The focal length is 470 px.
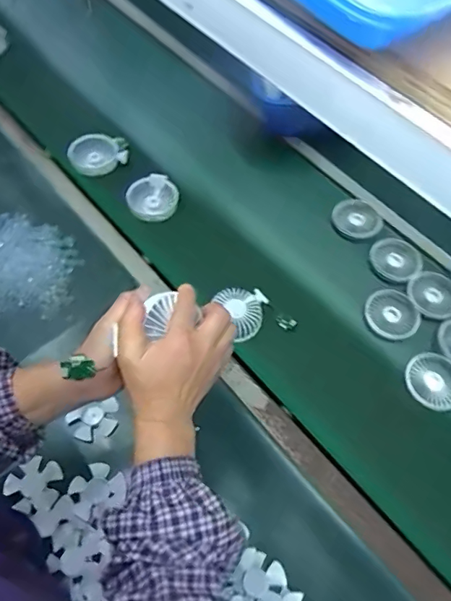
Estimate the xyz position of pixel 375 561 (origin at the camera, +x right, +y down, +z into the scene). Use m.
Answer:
(0.191, 0.332, 0.592)

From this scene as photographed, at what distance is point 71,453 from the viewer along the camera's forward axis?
2.123 feet

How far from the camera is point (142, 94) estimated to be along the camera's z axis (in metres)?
1.145

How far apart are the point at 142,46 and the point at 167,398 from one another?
1.066m

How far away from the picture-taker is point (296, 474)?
2.088ft

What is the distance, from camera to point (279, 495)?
24.84 inches

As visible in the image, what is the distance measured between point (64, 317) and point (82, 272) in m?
0.084

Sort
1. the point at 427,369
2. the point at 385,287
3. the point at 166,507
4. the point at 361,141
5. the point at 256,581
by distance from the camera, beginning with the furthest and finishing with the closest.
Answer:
the point at 385,287, the point at 427,369, the point at 256,581, the point at 166,507, the point at 361,141

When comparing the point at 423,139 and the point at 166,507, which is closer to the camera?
the point at 423,139

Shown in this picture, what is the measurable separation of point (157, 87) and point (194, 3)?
870 mm

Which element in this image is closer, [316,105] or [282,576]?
[316,105]

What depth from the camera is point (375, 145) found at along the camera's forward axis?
0.940ft

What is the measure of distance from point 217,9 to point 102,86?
932 millimetres

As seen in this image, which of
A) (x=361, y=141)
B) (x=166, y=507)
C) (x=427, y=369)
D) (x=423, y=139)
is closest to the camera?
(x=423, y=139)

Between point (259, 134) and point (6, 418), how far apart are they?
0.813m

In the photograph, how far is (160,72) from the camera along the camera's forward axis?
3.769 ft

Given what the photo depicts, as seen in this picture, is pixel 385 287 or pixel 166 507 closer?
pixel 166 507

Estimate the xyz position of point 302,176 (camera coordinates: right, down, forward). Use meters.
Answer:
(0.162, -0.260, 0.977)

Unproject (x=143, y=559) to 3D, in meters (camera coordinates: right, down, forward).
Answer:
(-0.060, 0.190, 0.342)

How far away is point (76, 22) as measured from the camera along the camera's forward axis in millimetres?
1177

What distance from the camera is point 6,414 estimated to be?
0.428 metres

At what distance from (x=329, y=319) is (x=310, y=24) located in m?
0.553

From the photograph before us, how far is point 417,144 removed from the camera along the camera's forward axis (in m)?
0.263
